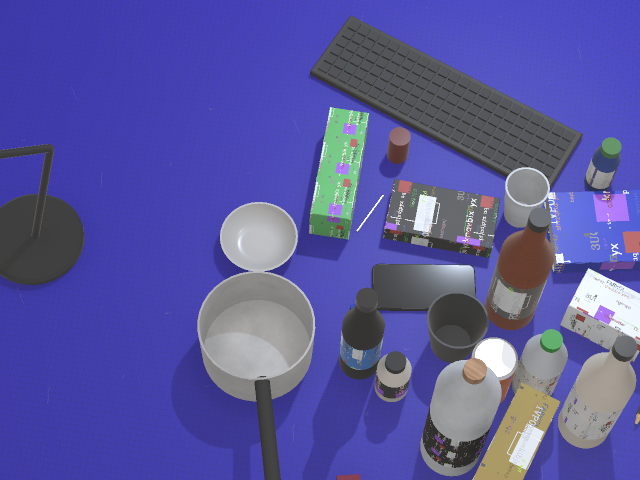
[request] What's the camera depth reading for the pot located at <257, 345>? Don't use digits.
[reply] Two hundred twenty-six centimetres
[request] Based on this photo, what's the distance between the pot located at <257, 345> and the bottle located at <521, 273>? Don't use digits.
[reply] Forty-two centimetres
[request] Measure the straight-line distance from the spot at <339, 113> to the spot at <242, 253>. Don't use digits.
[reply] Twenty-seven centimetres
[request] What is the true 3D distance from the spot at <565, 185> to the spot at <534, 191>? Don't use digits.
[reply] Eight centimetres
[request] Work out how far the spot at <242, 253> is from the camera's viewpoint. Don't use digits.
[reply] Two hundred thirty-two centimetres
[request] Tell me the distance from the viewpoint to the bottle located at <521, 273>. Don't use digits.
[reply] Two hundred eleven centimetres
[request] Tell me the distance from the viewpoint to the spot at <386, 416>. Don't use digits.
[reply] Two hundred twenty-two centimetres
